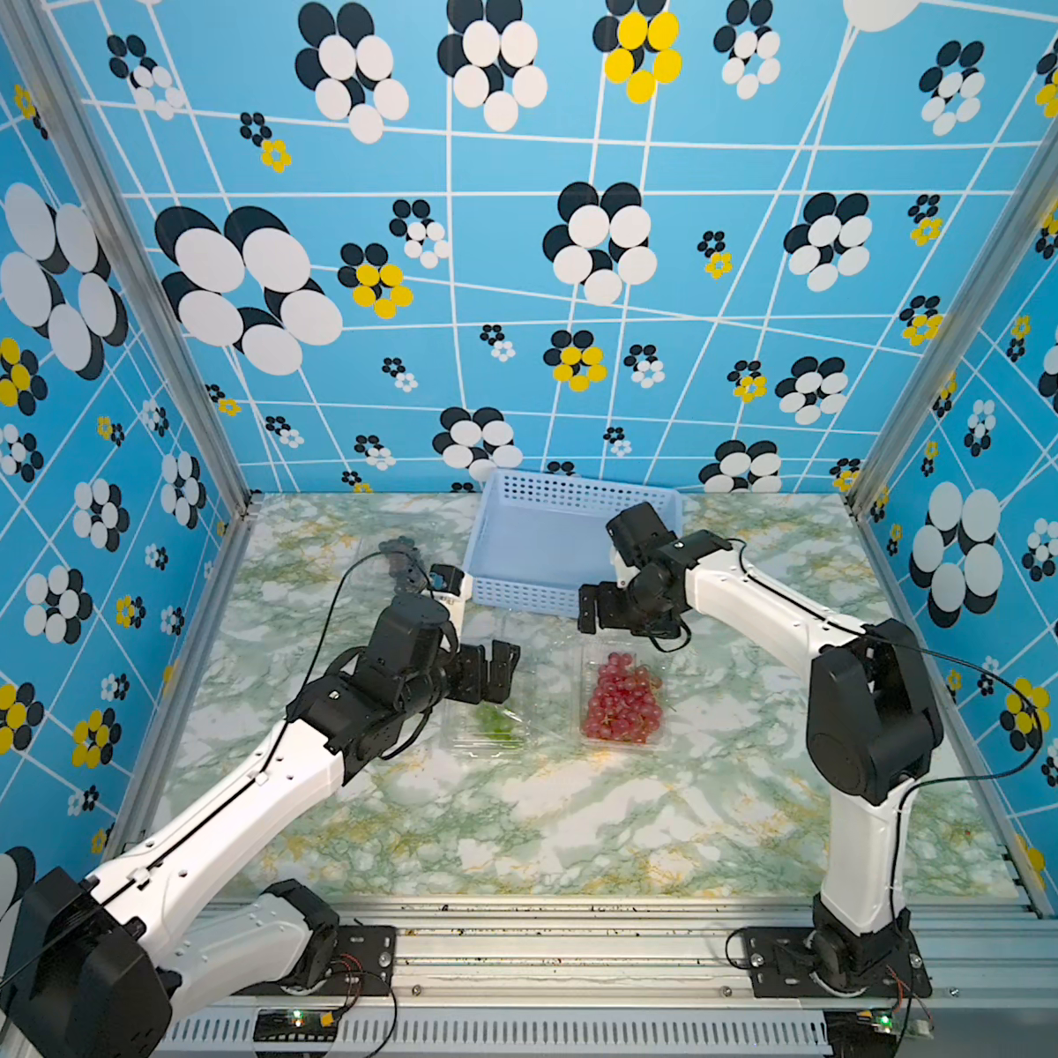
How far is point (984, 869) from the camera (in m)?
0.817
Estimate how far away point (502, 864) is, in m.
0.825
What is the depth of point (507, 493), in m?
1.192
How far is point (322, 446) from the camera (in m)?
1.183
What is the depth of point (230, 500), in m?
1.237
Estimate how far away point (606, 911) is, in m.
0.815
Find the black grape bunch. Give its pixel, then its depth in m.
(402, 560), 1.094 m
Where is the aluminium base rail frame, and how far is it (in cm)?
(674, 958), 76.9 cm
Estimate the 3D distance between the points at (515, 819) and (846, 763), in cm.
46.1
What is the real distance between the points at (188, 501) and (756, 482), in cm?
103.1
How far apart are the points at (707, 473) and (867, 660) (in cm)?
71.9
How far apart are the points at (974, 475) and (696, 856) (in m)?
0.705
